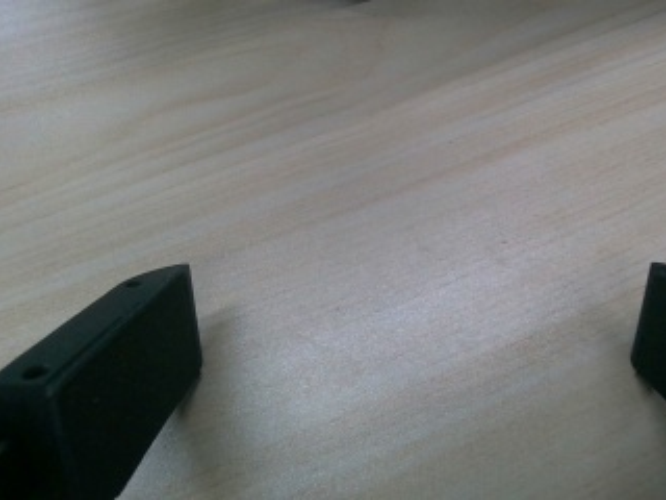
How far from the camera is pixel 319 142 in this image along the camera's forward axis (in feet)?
0.464

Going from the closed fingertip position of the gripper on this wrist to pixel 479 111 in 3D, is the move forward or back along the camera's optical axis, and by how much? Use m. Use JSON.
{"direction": "forward", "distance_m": 0.033}

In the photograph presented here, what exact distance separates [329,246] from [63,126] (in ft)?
0.319

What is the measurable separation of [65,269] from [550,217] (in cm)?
13.4

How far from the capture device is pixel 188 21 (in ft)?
0.565

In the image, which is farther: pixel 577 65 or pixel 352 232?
pixel 577 65

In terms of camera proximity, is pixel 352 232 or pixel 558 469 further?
pixel 352 232

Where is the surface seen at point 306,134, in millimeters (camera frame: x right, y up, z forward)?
(-8, 37, 143)

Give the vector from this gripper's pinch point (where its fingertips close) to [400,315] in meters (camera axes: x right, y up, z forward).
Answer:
(-0.002, -0.010, 0.002)

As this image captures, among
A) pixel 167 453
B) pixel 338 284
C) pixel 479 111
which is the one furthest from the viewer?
pixel 479 111

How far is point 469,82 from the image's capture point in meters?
0.151

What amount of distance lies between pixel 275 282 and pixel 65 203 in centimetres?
6.8

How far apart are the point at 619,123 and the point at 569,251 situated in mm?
54

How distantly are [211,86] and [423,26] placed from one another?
0.080 m

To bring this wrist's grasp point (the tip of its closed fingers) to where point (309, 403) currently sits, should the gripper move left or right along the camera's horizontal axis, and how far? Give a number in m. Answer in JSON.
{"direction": "left", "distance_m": 0.025}

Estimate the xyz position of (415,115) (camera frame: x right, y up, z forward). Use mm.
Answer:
(27, 44, 145)

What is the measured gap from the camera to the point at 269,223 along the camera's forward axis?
0.423 feet

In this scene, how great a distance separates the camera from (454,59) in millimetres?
156

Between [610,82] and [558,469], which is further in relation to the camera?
[610,82]

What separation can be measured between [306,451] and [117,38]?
15.7 centimetres

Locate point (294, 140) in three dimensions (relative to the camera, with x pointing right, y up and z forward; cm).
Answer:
(-1.2, 3.4, 14.3)

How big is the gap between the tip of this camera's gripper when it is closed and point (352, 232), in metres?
0.023

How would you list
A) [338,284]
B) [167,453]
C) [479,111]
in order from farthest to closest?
1. [479,111]
2. [338,284]
3. [167,453]

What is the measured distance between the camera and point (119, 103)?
0.504 feet

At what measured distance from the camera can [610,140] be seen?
0.446 ft

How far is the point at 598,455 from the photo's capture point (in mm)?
98

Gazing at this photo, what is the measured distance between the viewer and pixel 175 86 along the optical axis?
6.14 inches
